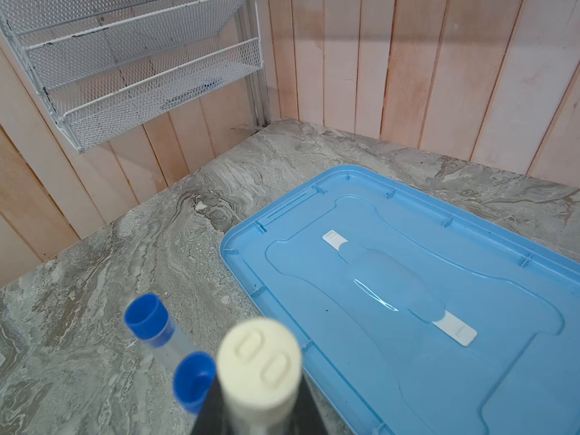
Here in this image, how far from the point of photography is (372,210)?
0.384 metres

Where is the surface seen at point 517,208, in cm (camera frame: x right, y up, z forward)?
(26.4, 1.1, 37.0)

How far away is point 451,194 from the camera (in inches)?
15.71

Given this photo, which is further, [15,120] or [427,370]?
[15,120]

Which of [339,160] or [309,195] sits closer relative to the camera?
[309,195]

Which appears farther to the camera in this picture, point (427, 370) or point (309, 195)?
point (309, 195)

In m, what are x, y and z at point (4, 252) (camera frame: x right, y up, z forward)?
(-0.458, -0.053, 0.405)

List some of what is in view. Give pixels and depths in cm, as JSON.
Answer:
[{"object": "white cap", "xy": [259, 372], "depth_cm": 4.9}]

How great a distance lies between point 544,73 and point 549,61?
0.037ft

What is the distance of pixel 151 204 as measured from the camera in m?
0.462

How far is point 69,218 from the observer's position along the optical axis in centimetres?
45.9

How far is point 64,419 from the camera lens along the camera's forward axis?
0.235 m

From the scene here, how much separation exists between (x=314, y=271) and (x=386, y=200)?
0.145 meters

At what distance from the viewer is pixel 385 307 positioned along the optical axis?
283 millimetres

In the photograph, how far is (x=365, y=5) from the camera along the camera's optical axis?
429 millimetres

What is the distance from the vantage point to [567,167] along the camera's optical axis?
382 millimetres

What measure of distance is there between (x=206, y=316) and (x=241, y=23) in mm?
522

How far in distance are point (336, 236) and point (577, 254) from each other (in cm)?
22.8
